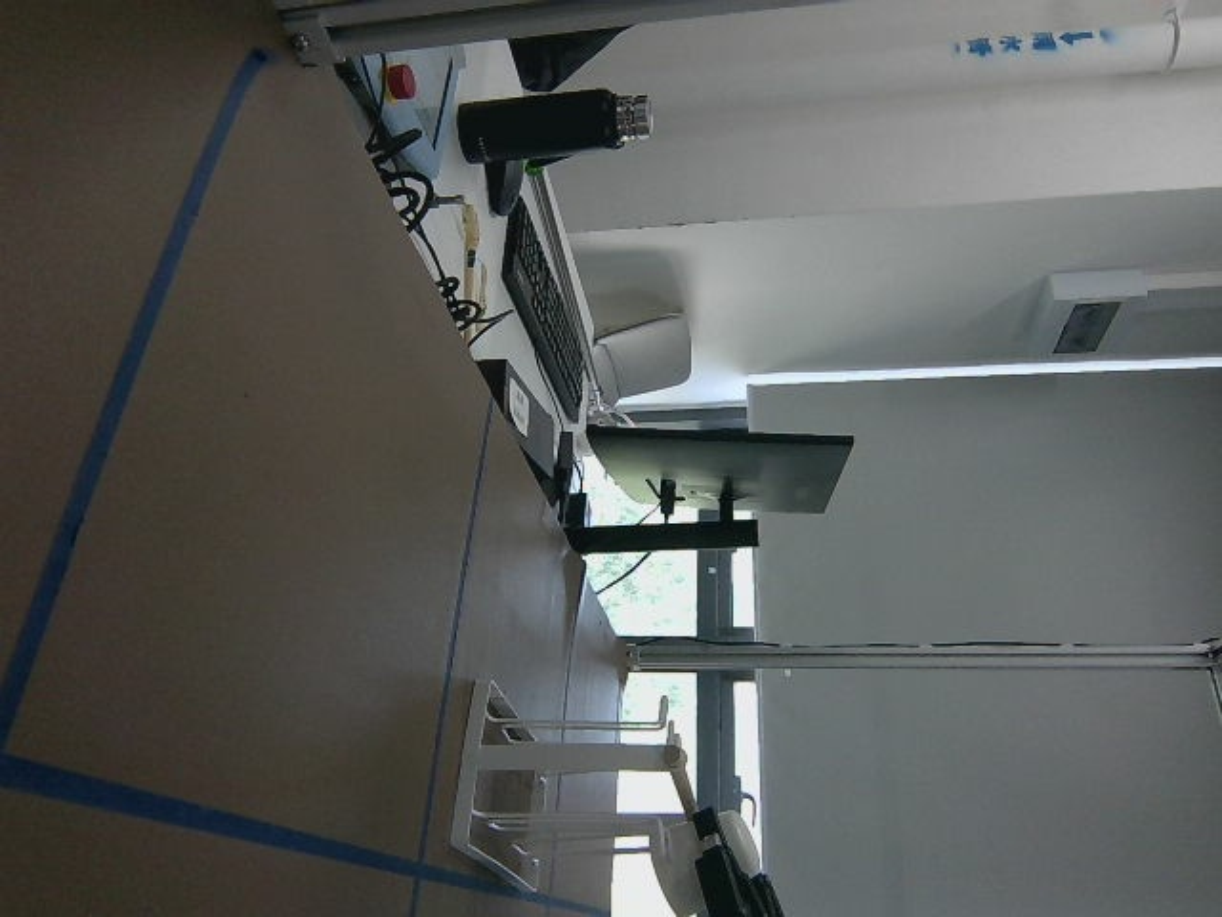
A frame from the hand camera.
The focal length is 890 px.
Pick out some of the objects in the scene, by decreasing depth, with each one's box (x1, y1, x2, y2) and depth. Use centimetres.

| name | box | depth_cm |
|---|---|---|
| black keyboard | [502, 199, 584, 422] | 127.6 |
| black computer monitor | [586, 426, 853, 514] | 117.1 |
| black bottle | [456, 90, 651, 164] | 104.1 |
| red emergency stop button | [386, 63, 416, 101] | 76.8 |

